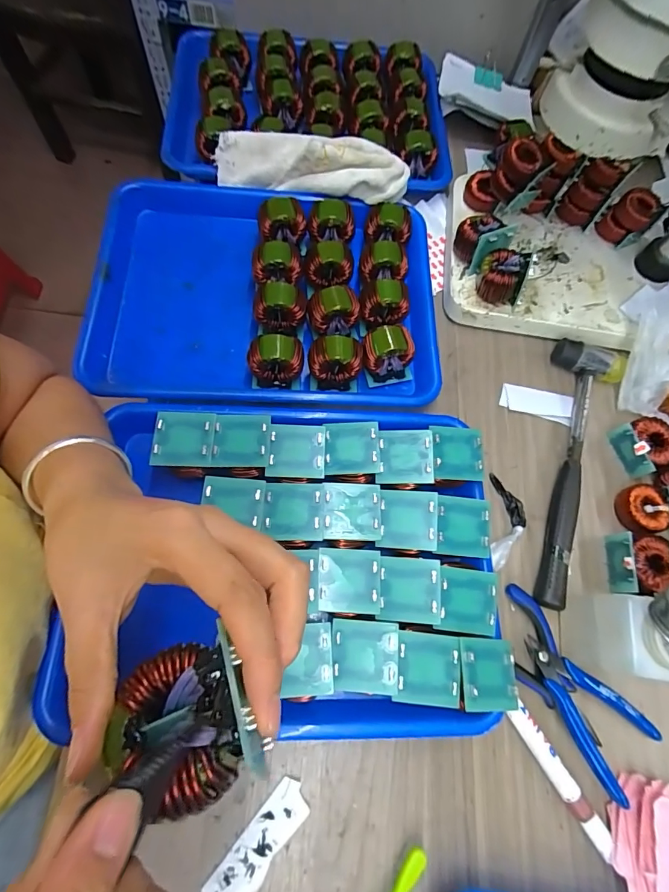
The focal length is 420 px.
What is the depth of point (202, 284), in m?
0.389
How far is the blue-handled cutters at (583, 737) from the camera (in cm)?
32.2
